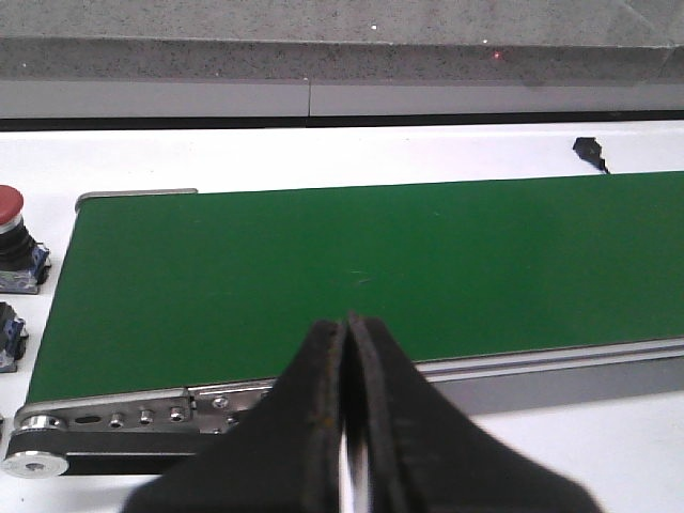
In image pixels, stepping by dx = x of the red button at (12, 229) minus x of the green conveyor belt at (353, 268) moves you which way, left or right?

Left

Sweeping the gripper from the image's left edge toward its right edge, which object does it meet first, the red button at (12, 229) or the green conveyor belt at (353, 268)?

The red button

